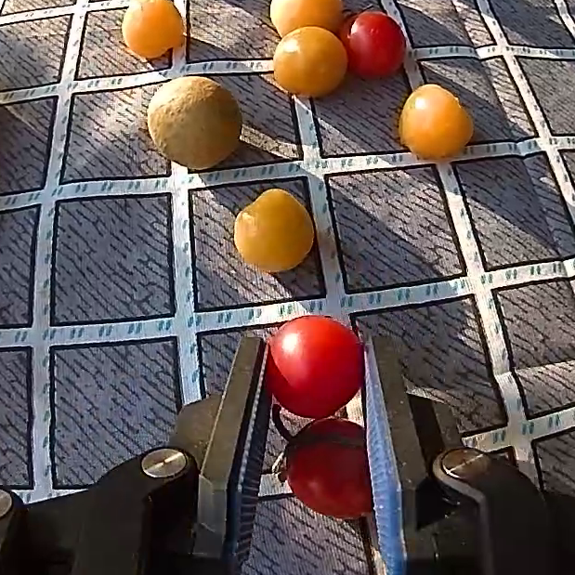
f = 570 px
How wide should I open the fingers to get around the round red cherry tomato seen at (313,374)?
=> Looks like 18 mm.
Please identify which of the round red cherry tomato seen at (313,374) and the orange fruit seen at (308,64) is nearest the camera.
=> The round red cherry tomato, it seems.
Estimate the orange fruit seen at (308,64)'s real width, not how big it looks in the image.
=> Somewhere near 23 mm.
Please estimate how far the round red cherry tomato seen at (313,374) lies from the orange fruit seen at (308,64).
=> About 100 mm apart.
